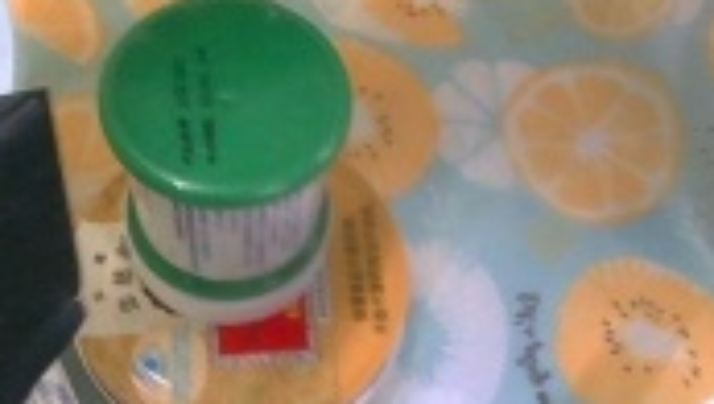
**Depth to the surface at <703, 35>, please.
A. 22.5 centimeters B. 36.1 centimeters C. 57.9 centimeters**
A.

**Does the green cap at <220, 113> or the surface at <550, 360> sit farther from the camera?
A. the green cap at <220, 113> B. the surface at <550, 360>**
B.

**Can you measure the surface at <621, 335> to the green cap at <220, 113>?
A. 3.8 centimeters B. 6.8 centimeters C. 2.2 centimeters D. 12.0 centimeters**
D.

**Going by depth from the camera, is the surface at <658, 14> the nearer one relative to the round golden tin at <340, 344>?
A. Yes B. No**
B.

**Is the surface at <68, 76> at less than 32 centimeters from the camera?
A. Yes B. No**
A.

